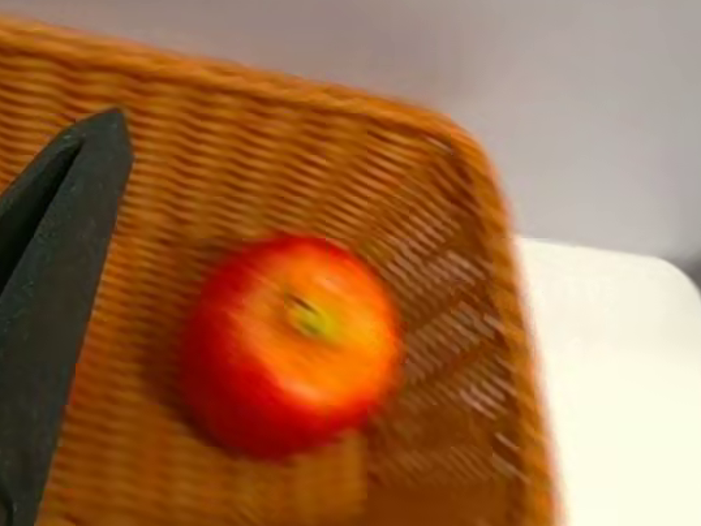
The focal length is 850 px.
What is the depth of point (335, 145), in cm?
35.8
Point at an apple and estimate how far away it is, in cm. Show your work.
Pixel: (289, 343)
Edge pixels: (179, 347), (400, 347)
Apparent size = 400 - 179 = 221 px
True size: about 7.7 cm
Distance from the camera = focal length * true size / apparent size = 850 * 7.7 / 221 = 29.6 cm
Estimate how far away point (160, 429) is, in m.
0.323
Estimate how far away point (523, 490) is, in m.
0.276
